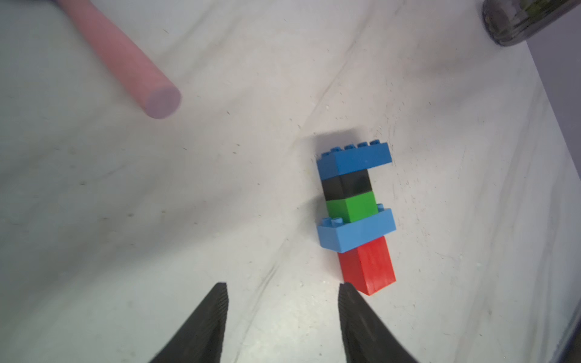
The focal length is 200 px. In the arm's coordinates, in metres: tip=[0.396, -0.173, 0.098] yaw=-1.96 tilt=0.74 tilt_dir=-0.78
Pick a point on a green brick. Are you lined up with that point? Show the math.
Green brick: at (354, 208)
Where the gripper would land if lowered straight down: (255, 263)
Gap right in the image: about 0.083 m
Gap up in the image: about 0.042 m
Image right, in the arm's axes = (cos(yaw), sin(yaw)) = (cos(-1.96), sin(-1.96)) = (-0.379, -0.925)
Image up, in the arm's axes = (-sin(yaw), cos(yaw)) = (0.925, -0.379)
Move = gap right * image right + gap up * image up = 0.083 * (-0.379, -0.925) + 0.042 * (0.925, -0.379) = (0.007, -0.093) m
New position = tip + move = (0.396, -0.173) + (0.007, -0.093) = (0.403, -0.266) m
Length of the move = sqrt(0.007^2 + (-0.093)^2) = 0.093 m
Lined up (within 0.02 m)? 0.093 >= 0.02, so no
